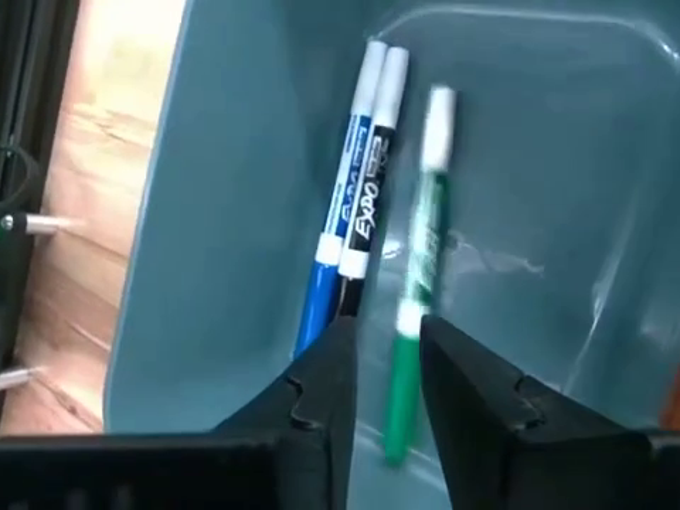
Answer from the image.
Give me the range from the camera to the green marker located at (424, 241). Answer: Looks like 174 mm.
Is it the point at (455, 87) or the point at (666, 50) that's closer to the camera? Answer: Should be the point at (666, 50).
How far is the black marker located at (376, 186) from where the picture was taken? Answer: I'd say 179 mm.
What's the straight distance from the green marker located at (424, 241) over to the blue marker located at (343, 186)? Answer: They're about 38 mm apart.
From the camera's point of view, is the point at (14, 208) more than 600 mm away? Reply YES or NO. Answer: NO.
